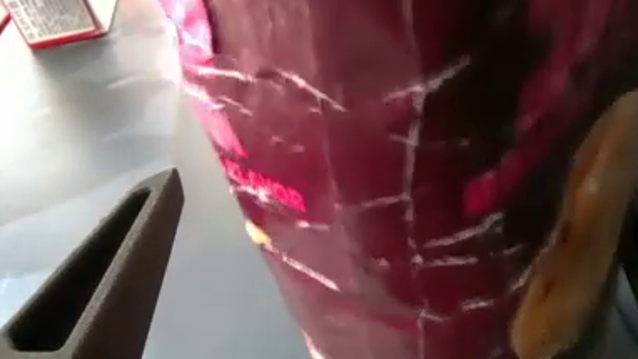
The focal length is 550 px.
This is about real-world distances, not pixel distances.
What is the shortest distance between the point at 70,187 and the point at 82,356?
0.21 meters

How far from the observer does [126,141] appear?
299mm

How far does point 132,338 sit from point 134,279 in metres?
0.01

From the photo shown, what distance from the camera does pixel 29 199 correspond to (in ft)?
0.89

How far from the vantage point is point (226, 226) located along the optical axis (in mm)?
237

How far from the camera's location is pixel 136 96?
330 millimetres

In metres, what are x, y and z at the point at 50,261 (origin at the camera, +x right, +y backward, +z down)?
(-0.114, -0.239, 0.035)

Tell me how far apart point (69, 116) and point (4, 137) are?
0.116 feet

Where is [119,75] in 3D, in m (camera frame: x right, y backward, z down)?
(-0.124, -0.351, -0.064)

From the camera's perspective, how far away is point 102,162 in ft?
0.94

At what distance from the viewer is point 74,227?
0.25 m

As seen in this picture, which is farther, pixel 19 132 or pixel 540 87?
pixel 19 132

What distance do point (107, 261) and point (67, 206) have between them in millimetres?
187

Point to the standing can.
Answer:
(443, 156)

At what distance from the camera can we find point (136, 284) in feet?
0.32

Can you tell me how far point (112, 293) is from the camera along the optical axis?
89 millimetres
